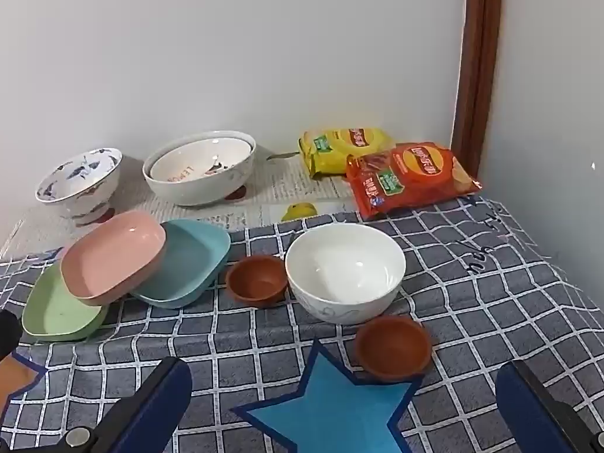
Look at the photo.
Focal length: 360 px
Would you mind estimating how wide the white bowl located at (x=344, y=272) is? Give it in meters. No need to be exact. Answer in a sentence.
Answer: The true width of the white bowl located at (x=344, y=272) is 0.12 meters.
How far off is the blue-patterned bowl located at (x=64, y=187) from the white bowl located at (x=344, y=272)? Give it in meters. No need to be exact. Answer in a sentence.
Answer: As the crow flies, the white bowl located at (x=344, y=272) to the blue-patterned bowl located at (x=64, y=187) is 0.57 meters.
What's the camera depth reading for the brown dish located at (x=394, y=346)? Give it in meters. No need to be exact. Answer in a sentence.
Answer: The brown dish located at (x=394, y=346) lies at roughly 0.34 meters from the camera.
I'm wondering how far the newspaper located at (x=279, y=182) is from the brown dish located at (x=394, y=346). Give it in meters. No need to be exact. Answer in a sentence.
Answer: The straight-line distance between the brown dish located at (x=394, y=346) and the newspaper located at (x=279, y=182) is 0.37 meters.
